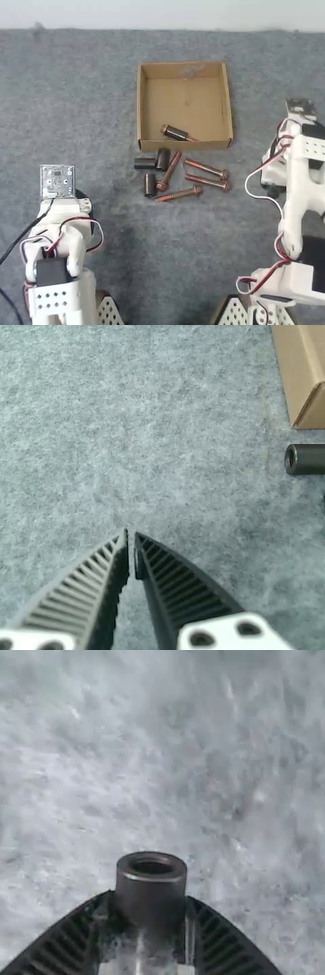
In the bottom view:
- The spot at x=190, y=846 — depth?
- 0.157 m
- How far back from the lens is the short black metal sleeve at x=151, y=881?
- 0.108 m
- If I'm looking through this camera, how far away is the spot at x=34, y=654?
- 0.140 m
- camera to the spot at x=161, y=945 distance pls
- 0.115 m
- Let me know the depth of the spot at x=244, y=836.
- 0.154 m
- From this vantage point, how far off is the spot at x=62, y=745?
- 0.148 m
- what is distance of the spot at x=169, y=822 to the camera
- 0.154 m
